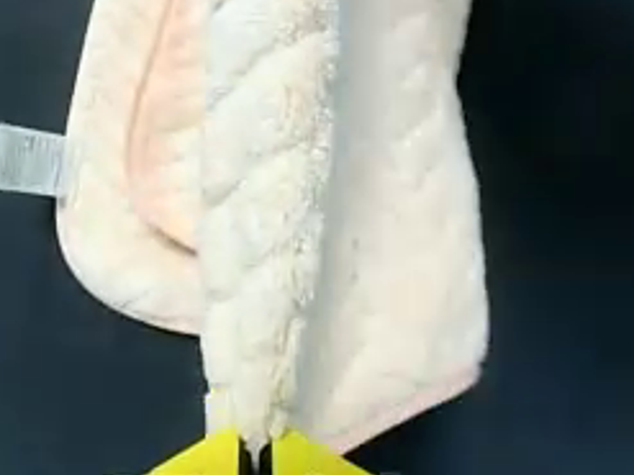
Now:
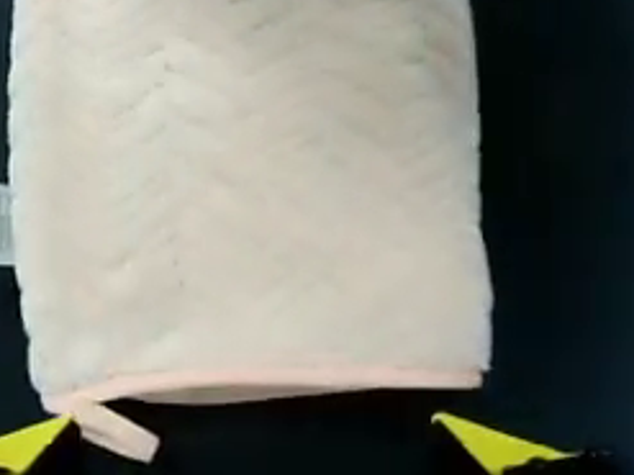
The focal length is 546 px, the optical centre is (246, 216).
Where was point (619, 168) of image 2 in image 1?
[606, 217]
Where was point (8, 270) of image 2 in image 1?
[50, 200]
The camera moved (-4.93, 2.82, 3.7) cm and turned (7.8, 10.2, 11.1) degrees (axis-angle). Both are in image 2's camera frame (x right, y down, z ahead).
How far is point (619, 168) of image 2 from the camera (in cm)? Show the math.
Match in image 1: (606, 217)
Lens distortion: too large to triangulate
Depth ≈ 23.1 cm
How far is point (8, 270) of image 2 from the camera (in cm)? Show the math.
Match in image 1: (50, 200)
Lens distortion: too large to triangulate
Depth ≈ 20.1 cm
